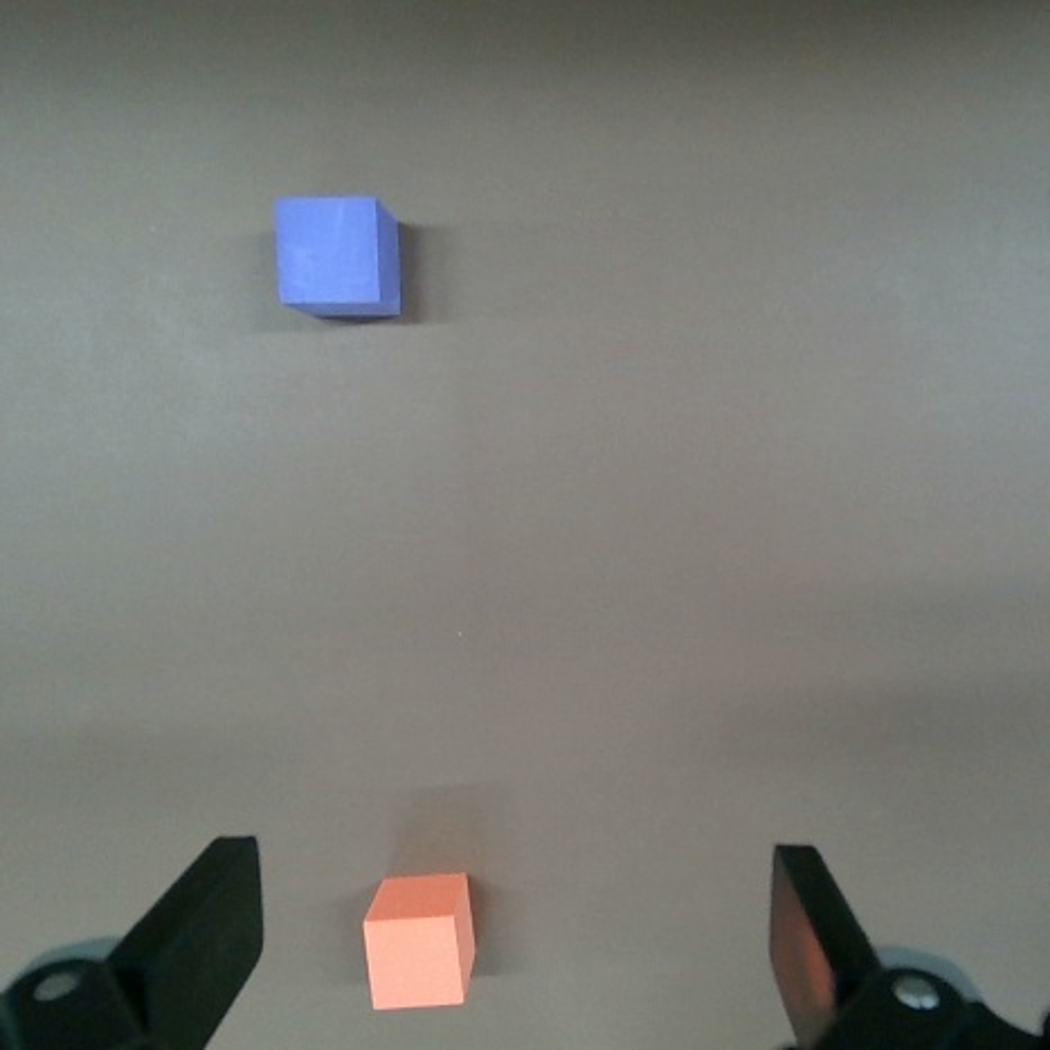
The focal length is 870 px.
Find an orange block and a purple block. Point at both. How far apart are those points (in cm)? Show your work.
Orange block: pixel (421, 940), depth ≈ 56.6 cm
Purple block: pixel (333, 252), depth ≈ 50.7 cm
Difference in the image plane ≈ 43.2 cm
Depth difference = 56.6 − 50.7 = 5.9 cm
Straight-line distance = √(difference in the image plane² + depth difference²) = √(43.2² + 5.9²) = 43.6 cm
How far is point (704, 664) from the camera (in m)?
0.603
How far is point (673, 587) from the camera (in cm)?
59.5
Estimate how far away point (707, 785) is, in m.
0.615
